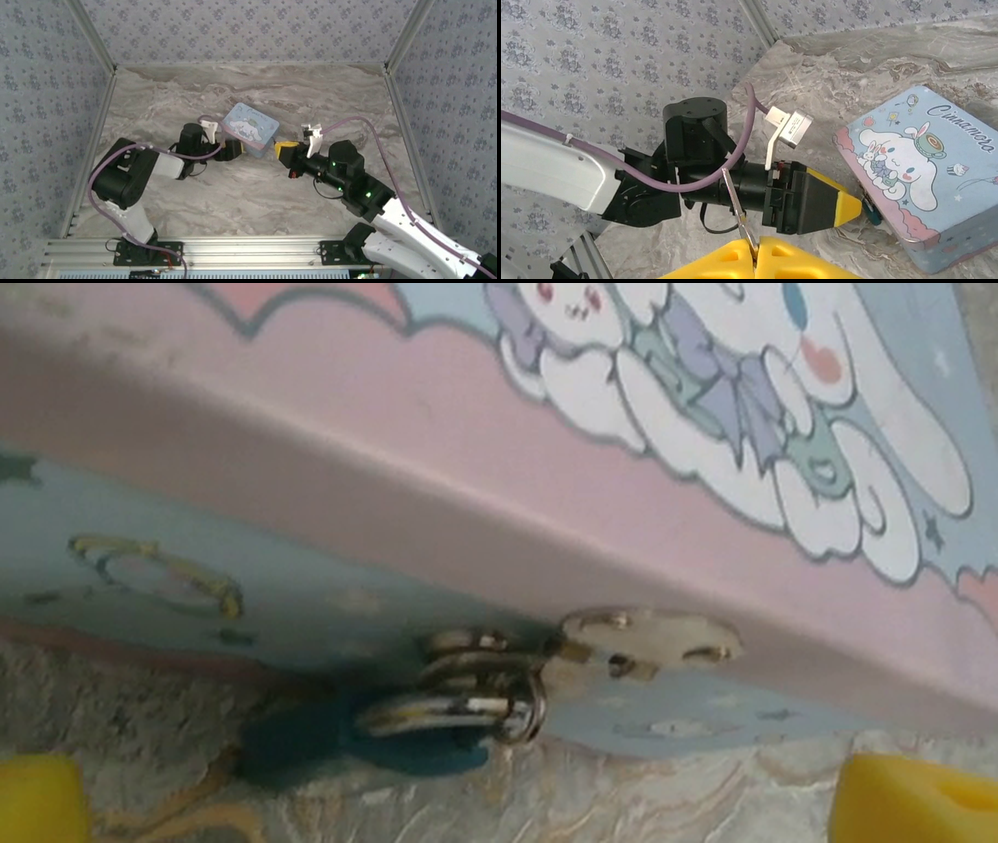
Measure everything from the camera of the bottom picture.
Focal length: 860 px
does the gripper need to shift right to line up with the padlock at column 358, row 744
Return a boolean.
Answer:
false
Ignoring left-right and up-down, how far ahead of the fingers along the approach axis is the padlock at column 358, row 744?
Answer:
Around 11 millimeters to go.
